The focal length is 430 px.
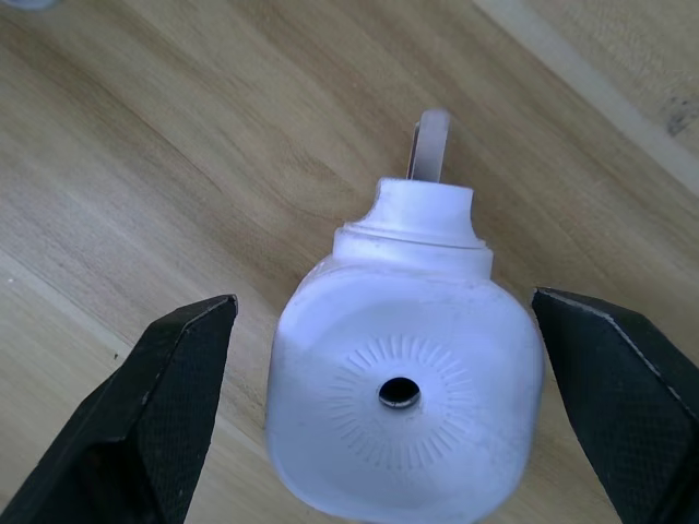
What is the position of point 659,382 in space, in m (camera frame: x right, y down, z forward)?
(0.046, 0.018, 0.062)

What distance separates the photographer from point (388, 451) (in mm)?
83

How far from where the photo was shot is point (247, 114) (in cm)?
11.4

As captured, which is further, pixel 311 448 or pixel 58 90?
pixel 58 90

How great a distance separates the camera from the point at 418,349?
8.1 cm

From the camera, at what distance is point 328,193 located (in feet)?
0.381

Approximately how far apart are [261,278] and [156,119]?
52mm

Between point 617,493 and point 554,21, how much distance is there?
10.8 cm

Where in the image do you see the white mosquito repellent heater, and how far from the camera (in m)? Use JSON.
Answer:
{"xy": [404, 404], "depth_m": 0.083}

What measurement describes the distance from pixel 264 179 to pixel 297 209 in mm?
12

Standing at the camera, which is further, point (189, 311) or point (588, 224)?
point (588, 224)

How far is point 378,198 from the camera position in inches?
3.61

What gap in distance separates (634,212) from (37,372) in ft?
0.591

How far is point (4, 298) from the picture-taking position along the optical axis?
0.413ft

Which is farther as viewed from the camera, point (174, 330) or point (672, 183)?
point (672, 183)

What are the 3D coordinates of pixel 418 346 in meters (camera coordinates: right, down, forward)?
(0.013, 0.017, 0.081)

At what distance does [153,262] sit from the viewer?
0.399ft

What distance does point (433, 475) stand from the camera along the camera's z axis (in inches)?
3.25
